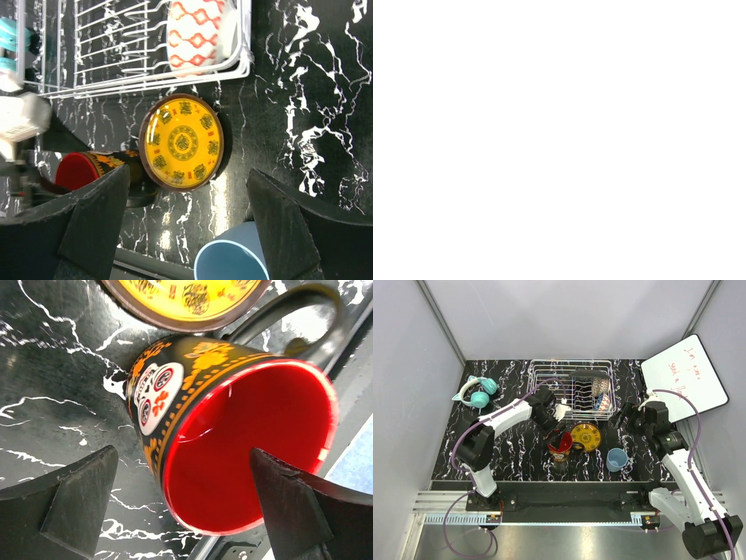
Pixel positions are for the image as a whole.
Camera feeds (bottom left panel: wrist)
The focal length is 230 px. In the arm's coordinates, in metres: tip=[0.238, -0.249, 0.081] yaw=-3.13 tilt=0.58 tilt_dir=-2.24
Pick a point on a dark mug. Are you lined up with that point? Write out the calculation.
Dark mug: pixel (192, 390)
Going straight down, the gripper lands at: (155, 413)
Gap right in the picture ≈ -0.009 m (measured in the arm's xy plane; from this camera angle, the point appears right of the landing spot)
Gap up in the picture ≈ 0.051 m
Picture right, in the arm's axes = (cos(yaw), sin(yaw)) = (cos(-3.13), sin(-3.13)) = (-1.000, -0.012)
Picture up, in the arm's axes = (-sin(yaw), cos(yaw)) = (0.012, -1.000)
Move = gap right · picture right + gap up · picture up = -0.009 · (-1.000, -0.012) + 0.051 · (0.012, -1.000) = (0.010, -0.051) m
Target = tip + move = (0.238, -0.249) + (0.010, -0.051) = (0.248, -0.300) m
Distance to move = √(0.010² + (-0.051)²) = 0.052 m
Lined up (within 0.02 m)? 0.052 ≥ 0.02, so no
